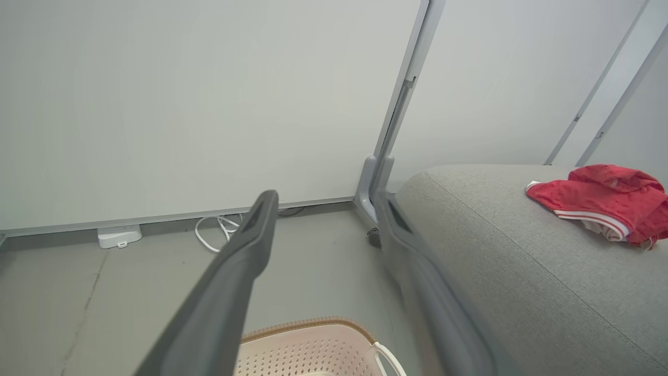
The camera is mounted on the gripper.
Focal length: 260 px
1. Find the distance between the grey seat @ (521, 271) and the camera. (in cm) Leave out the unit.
37.7
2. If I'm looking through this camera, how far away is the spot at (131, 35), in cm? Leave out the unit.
44.3
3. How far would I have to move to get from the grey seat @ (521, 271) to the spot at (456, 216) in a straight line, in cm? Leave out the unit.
13.8
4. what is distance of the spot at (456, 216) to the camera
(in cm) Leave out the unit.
48.5
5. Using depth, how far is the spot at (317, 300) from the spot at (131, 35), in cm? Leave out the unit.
67.6
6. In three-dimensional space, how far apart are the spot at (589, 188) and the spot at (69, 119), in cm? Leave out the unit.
96.4
